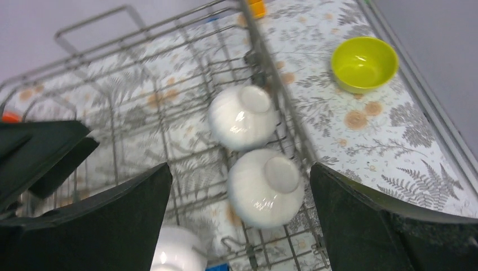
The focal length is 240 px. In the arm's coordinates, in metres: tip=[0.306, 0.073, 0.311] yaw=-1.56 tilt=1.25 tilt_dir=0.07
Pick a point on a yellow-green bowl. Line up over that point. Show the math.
Yellow-green bowl: pixel (364, 56)
Spot straight below the gripper: (266, 202)
Offset right in the picture ≈ 0.194 m
Offset up in the picture ≈ 0.286 m
Picture right, in the arm's axes = (cos(yaw), sin(yaw)) = (cos(-1.56), sin(-1.56)) = (0.011, -1.000)
Picture up, in the arm's axes = (-sin(yaw), cos(yaw)) = (1.000, 0.011)
Move = offset right × picture right + offset up × picture up = 0.194 × (0.011, -1.000) + 0.286 × (1.000, 0.011) = (0.288, -0.191) m
Goal = tip + move = (0.306, 0.073) + (0.288, -0.191) = (0.594, -0.118) m
Length of the move = √(0.288² + (-0.191)²) = 0.346 m
Lined up to begin with (within 0.02 m)? 0.346 ≥ 0.02, so no
